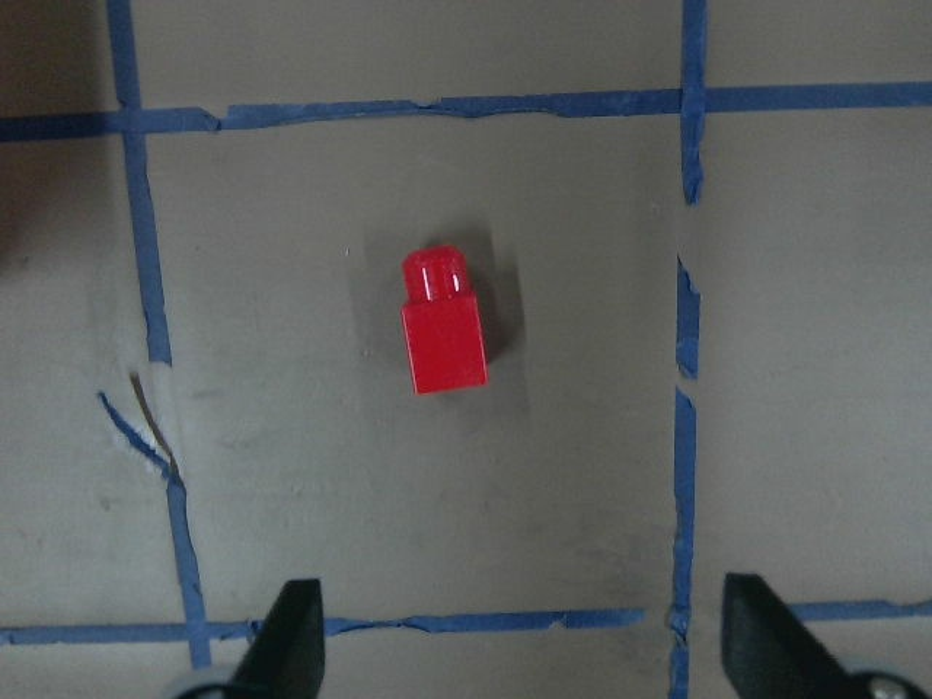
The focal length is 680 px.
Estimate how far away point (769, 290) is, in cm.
30.0
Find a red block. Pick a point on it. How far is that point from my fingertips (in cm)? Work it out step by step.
Where the fingertips would meet: at (518, 593), depth ≈ 16.0 cm
Red block: at (441, 321), depth ≈ 27.2 cm
Ahead = object depth - fingertip depth = 27.2 - 16.0 = 11.2 cm
Right of the fingertips ≈ -2.3 cm
Down from the fingertips ≈ -6.9 cm
Total distance = sqrt(ahead^2 + right^2 + down^2) = sqrt(11.2^2 + (-2.3)^2 + (-6.9)^2) = 13.4 cm
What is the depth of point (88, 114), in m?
0.285
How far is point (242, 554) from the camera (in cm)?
32.6
